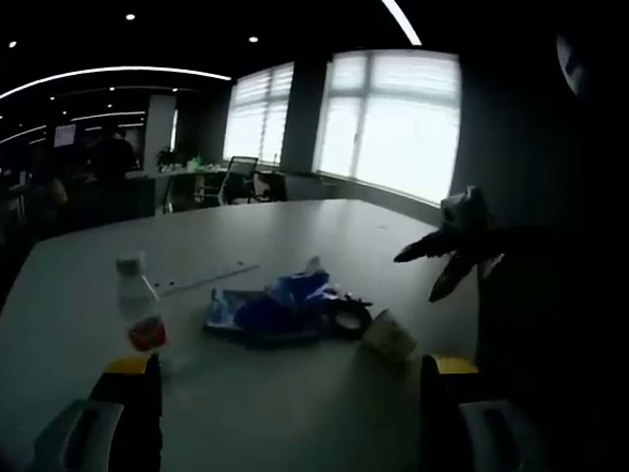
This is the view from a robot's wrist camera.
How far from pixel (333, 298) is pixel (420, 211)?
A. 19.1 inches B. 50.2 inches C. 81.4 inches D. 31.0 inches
C
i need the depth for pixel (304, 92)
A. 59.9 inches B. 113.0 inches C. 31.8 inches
B
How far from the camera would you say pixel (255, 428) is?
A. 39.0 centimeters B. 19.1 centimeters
B
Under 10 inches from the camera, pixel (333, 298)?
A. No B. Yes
A
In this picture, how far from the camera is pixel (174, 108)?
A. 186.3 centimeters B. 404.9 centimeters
B
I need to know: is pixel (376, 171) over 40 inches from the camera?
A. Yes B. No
A
